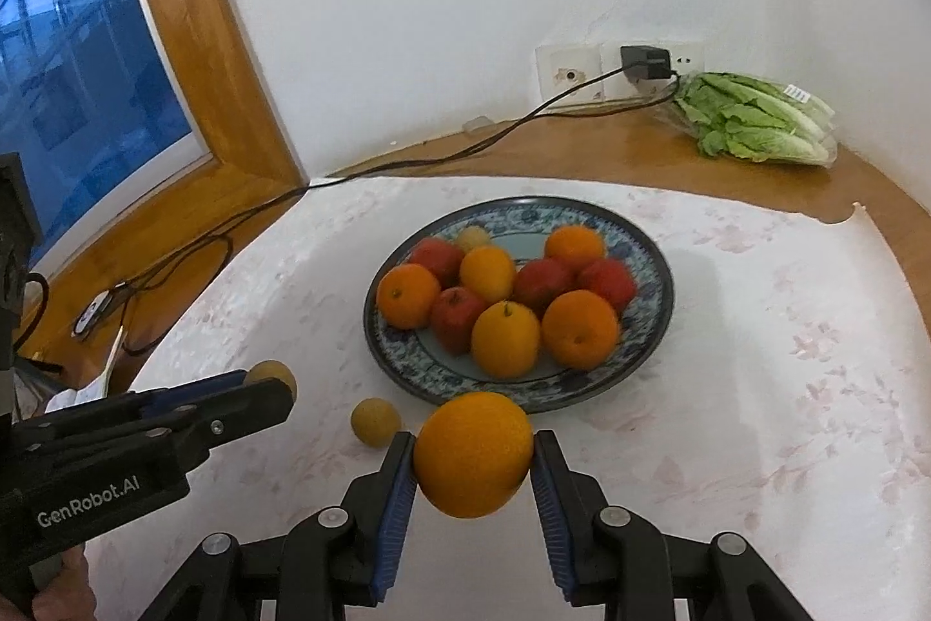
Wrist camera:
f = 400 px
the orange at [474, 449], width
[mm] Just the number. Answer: 32
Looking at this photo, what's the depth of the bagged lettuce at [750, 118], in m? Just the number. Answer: 0.294
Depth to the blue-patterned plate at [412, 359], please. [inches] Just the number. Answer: 8.1
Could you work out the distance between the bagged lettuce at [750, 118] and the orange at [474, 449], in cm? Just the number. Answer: 43.2
